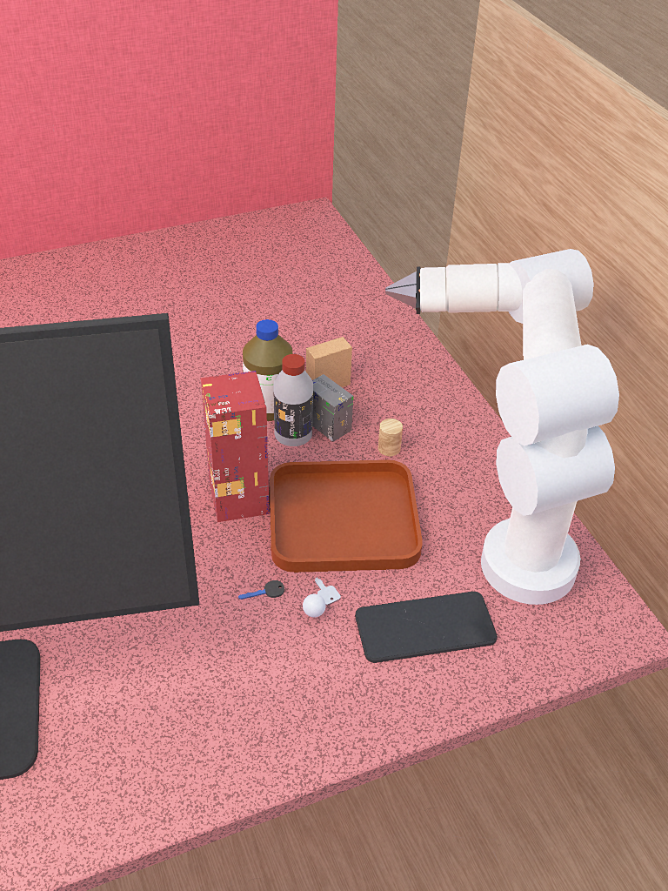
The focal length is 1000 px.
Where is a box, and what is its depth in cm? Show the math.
Position in the image: (237, 445)
Endpoints: (207, 448), (266, 443)
Apparent size = √((266 - 207)² + (448 - 443)²) = 59 px
Actual size ≈ 7.2 cm
Distance from the camera = focal length · actual size / apparent size = 1000 · 7.2 / 59 = 122.0 cm
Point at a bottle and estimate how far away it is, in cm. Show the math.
Position in the image: (293, 403)
Endpoints: (274, 400), (312, 400)
Apparent size = 312 - 274 = 38 px
Actual size ≈ 5.2 cm
Distance from the camera = focal length · actual size / apparent size = 1000 · 5.2 / 38 = 136.8 cm
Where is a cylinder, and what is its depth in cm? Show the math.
Position in the image: (390, 437)
Endpoints: (388, 455), (391, 419)
Apparent size = √((391 - 388)² + (455 - 419)²) = 36 px
Actual size ≈ 5.1 cm
Distance from the camera = focal length · actual size / apparent size = 1000 · 5.1 / 36 = 141.7 cm
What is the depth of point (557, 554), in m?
1.19
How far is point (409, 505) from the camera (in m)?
1.32
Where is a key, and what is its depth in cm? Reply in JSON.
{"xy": [268, 590], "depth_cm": 121.0}
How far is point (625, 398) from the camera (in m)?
1.66
